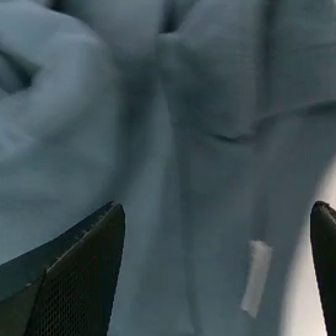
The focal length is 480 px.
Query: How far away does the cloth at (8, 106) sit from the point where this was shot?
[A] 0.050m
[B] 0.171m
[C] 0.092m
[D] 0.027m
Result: B
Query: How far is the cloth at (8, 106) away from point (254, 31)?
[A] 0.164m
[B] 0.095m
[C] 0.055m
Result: B
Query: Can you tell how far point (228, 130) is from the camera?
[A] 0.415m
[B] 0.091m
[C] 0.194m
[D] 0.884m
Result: C
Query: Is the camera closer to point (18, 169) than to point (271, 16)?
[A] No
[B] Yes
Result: B
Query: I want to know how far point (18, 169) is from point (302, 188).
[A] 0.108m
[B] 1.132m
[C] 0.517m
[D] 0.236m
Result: A
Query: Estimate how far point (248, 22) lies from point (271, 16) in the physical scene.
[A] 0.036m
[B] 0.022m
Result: B
